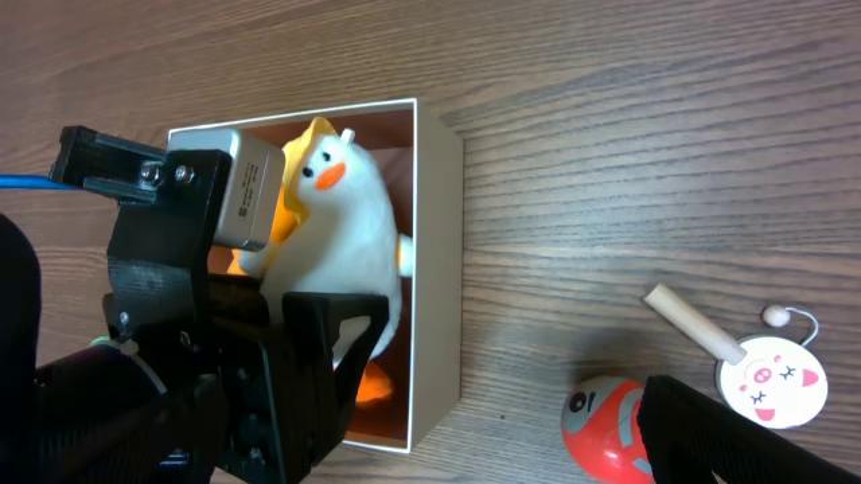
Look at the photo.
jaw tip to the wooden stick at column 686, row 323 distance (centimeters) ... 21.7
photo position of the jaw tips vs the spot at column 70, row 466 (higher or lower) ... higher
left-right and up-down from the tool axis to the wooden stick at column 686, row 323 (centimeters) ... 14.9 right / 7.7 down
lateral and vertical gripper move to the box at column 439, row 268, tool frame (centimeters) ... 0.7 right / 5.6 down
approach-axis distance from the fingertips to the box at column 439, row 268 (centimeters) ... 16.5
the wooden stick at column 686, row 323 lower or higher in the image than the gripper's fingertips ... higher
